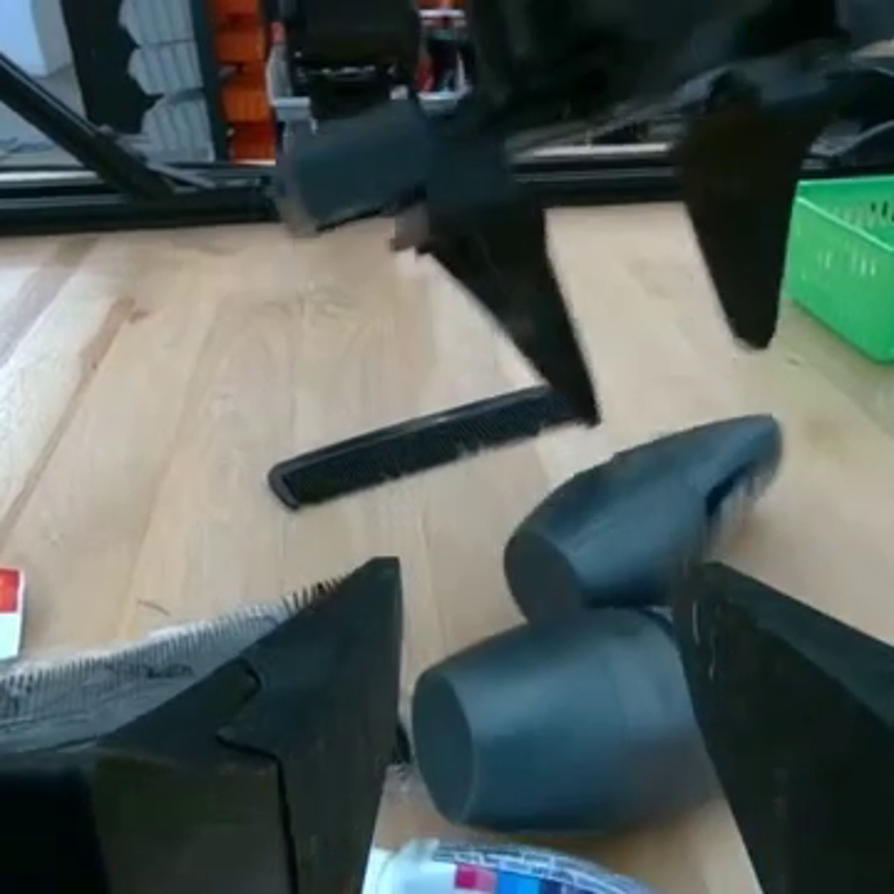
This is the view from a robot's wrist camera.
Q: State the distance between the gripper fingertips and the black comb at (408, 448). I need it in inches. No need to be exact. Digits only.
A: 8
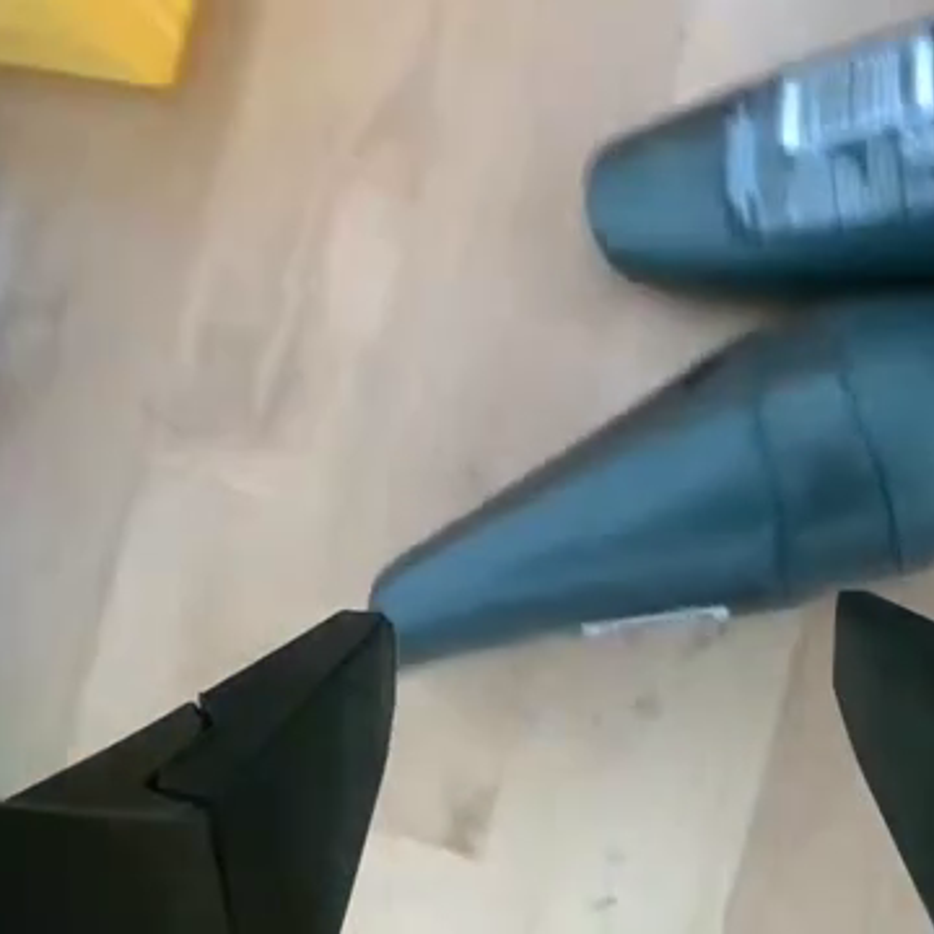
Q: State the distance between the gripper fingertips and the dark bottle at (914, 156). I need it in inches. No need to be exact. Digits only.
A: 3
